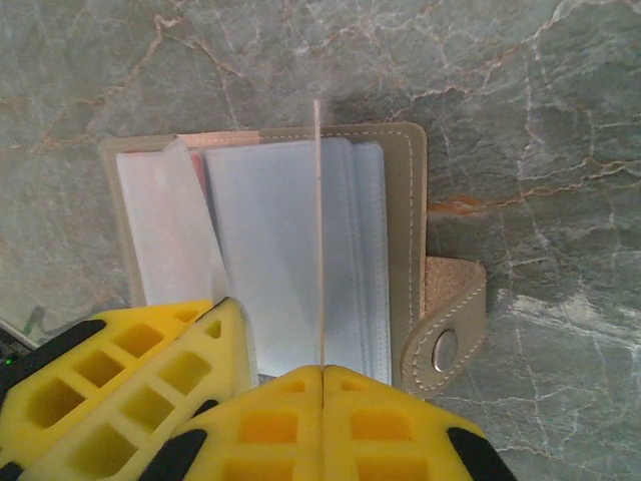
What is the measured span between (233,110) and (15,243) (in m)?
0.258

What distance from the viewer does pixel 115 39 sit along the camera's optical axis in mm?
166

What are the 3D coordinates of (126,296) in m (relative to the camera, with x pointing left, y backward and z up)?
(0.117, -0.231, -0.035)

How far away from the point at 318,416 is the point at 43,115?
23.7 cm

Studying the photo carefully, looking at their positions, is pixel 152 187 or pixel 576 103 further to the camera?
pixel 152 187

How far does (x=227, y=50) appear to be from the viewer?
0.137m

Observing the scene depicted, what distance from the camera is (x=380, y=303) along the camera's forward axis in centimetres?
13.0

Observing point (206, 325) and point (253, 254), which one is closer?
point (206, 325)

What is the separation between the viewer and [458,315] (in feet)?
0.356

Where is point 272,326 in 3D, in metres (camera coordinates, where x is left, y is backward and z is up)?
(0.021, -0.157, -0.036)

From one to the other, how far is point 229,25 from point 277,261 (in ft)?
0.273

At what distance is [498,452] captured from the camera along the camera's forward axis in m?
0.130

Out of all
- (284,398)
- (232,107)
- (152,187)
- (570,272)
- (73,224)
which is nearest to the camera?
(284,398)

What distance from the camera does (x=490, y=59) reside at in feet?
0.315

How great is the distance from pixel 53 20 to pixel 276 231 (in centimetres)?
15.7

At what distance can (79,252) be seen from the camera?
245 millimetres

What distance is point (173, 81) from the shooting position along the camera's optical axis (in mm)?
155

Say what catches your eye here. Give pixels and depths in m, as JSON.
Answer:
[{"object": "credit card", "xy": [318, 230], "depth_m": 0.129}, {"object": "card holder", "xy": [406, 251], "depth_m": 0.123}]
